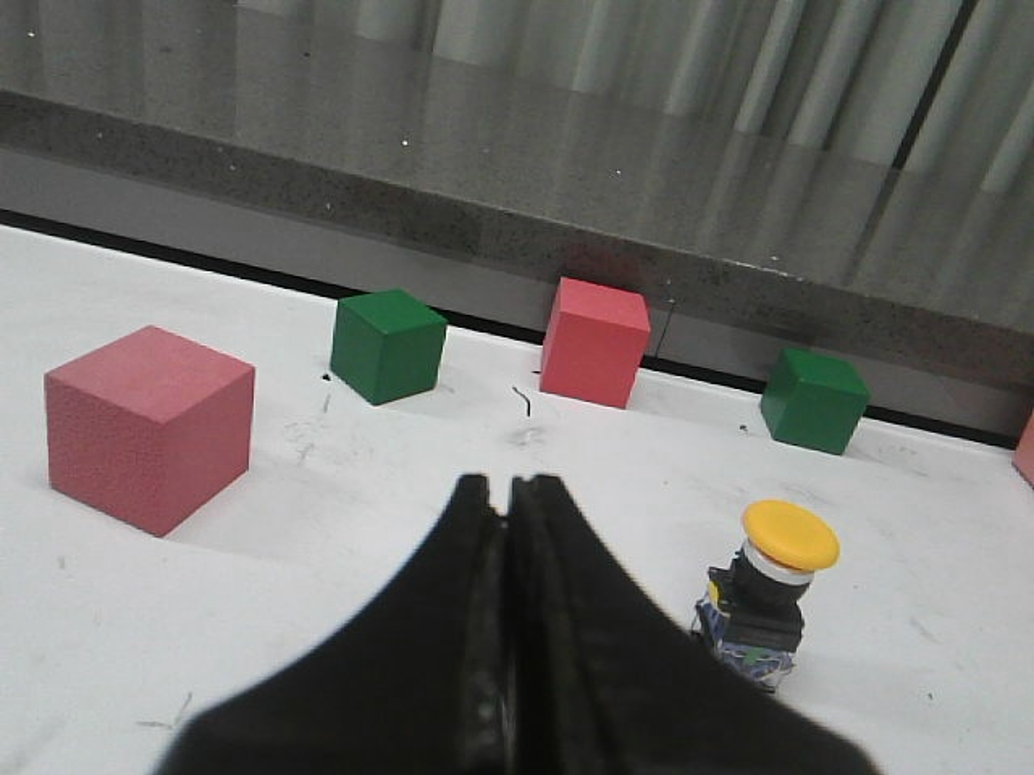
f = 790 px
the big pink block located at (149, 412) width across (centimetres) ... 9.2
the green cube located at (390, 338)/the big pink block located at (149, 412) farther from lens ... green cube
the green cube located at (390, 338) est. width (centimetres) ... 6.4
